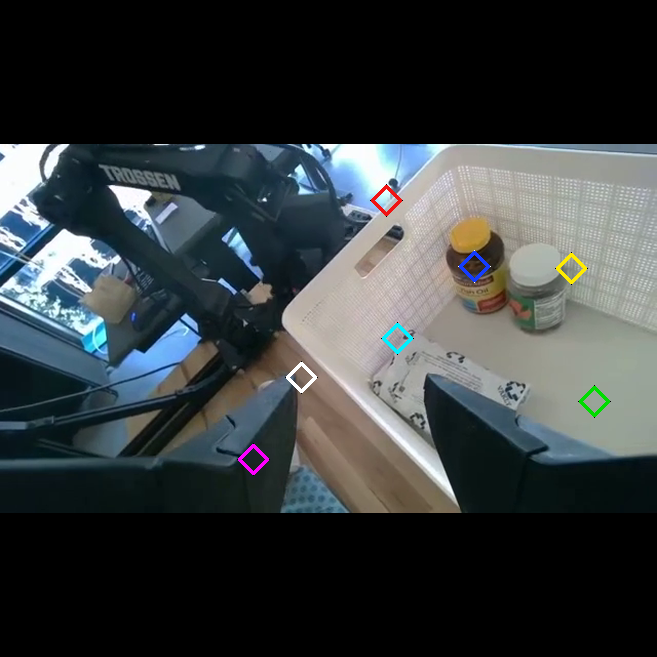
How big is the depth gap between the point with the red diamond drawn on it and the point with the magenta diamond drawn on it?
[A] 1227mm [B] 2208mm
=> [B] 2208mm
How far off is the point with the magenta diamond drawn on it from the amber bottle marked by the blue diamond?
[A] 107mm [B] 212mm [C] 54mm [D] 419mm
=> [D] 419mm
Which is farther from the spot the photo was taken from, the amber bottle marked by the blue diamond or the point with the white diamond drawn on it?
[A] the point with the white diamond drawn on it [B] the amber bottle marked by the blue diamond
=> [A] the point with the white diamond drawn on it
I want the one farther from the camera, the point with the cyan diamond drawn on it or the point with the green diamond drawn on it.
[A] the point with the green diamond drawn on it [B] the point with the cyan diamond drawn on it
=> [B] the point with the cyan diamond drawn on it
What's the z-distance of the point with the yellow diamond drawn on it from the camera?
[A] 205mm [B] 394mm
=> [B] 394mm
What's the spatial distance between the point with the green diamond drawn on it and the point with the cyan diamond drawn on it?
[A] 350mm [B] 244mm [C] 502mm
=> [B] 244mm
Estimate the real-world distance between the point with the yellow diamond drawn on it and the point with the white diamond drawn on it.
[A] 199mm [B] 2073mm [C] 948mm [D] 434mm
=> [D] 434mm
